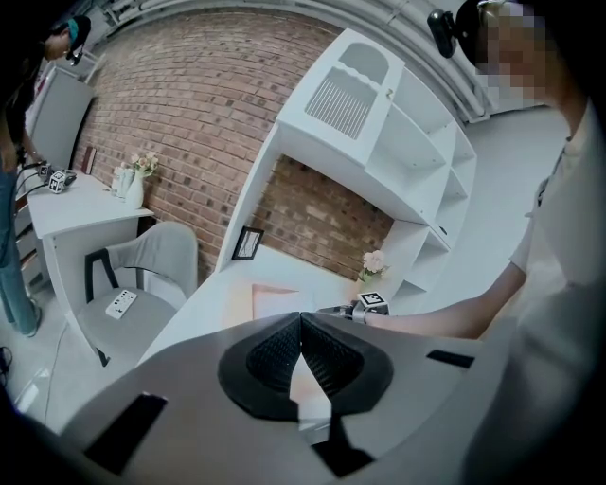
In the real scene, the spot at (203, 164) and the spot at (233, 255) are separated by 51 cm, point to point.
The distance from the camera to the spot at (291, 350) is 9 cm.
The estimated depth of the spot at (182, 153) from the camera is 57 cm.
